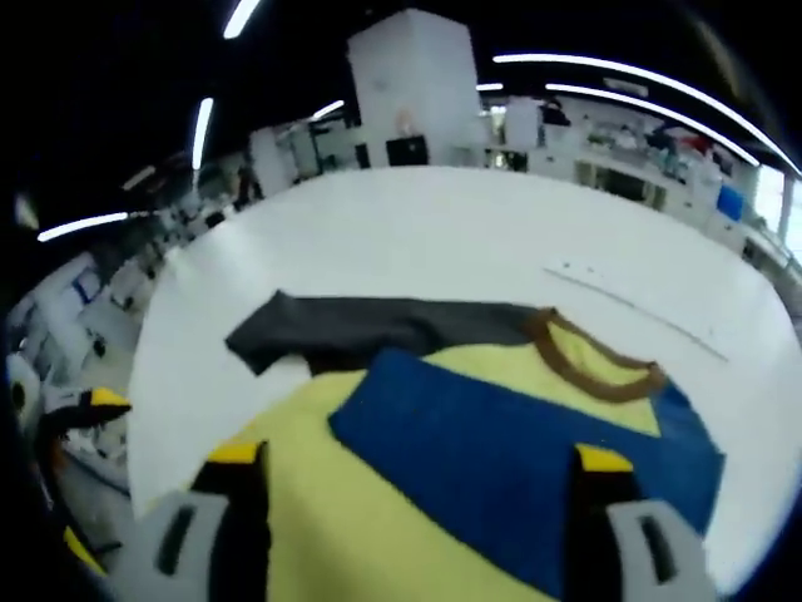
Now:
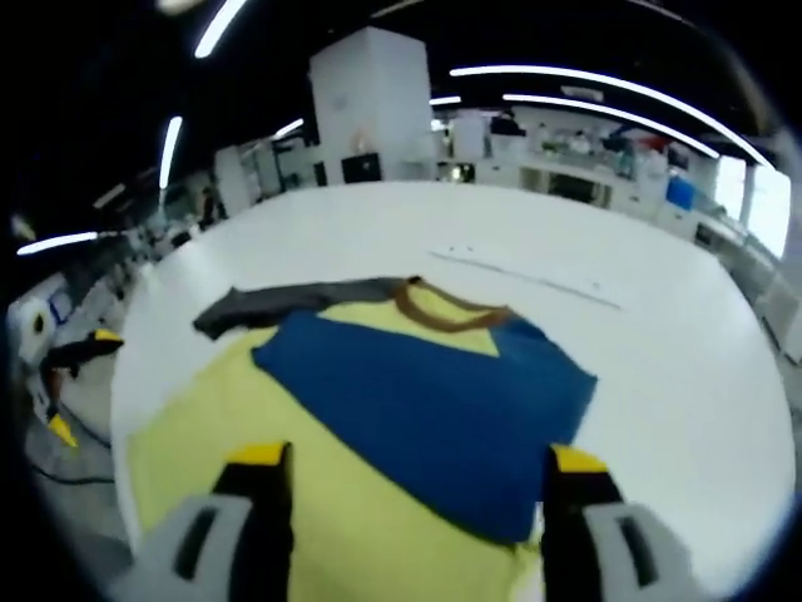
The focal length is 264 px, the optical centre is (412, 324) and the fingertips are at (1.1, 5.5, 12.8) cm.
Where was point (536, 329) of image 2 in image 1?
[682, 394]
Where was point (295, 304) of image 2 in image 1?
[382, 334]
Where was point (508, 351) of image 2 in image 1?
[665, 428]
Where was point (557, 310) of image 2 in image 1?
[681, 361]
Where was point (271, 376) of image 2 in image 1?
[362, 460]
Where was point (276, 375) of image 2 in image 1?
[370, 461]
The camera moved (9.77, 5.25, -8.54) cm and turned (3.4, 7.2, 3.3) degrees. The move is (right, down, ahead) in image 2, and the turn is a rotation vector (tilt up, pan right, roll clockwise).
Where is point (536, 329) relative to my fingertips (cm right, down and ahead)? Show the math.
In image 1: (682, 394)
Lens distortion: too large to triangulate
Estimated depth ≈ 23.9 cm
Right of the camera ≈ 12.2 cm
Down from the camera ≈ 0.5 cm
Offset = (right, down, depth) − fingertips = (12.2, 0.5, 23.9) − (1.1, 5.5, 12.8) = (11.1, -5.0, 11.1) cm
Would closing now pinch that exact spot? no
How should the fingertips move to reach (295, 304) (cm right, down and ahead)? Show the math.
In image 1: (382, 334)
Lens distortion: too large to triangulate
Estimated depth ≈ 31.7 cm
Right of the camera ≈ -15.3 cm
Down from the camera ≈ -2.6 cm
Offset = (right, down, depth) − fingertips = (-15.3, -2.6, 31.7) − (1.1, 5.5, 12.8) = (-16.4, -8.1, 18.9) cm
Would closing now pinch that exact spot? no
